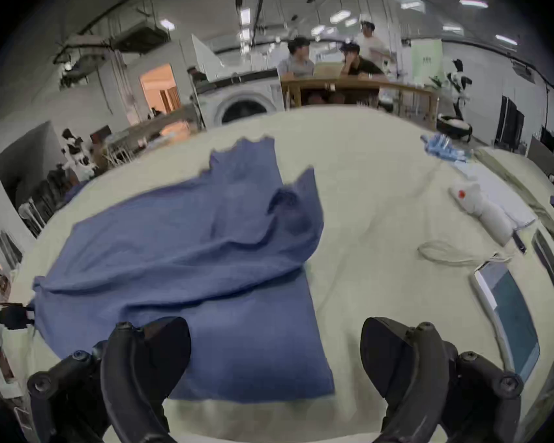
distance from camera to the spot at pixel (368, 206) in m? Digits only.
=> 0.209
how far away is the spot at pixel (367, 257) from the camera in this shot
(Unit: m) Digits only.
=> 0.157
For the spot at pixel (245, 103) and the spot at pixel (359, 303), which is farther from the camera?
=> spot at pixel (245, 103)
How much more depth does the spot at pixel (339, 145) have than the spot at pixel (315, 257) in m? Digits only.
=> 0.202
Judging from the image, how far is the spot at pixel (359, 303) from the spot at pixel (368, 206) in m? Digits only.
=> 0.126
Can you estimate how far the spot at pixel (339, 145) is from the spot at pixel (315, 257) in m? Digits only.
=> 0.300
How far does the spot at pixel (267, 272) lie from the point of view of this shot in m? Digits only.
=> 0.175
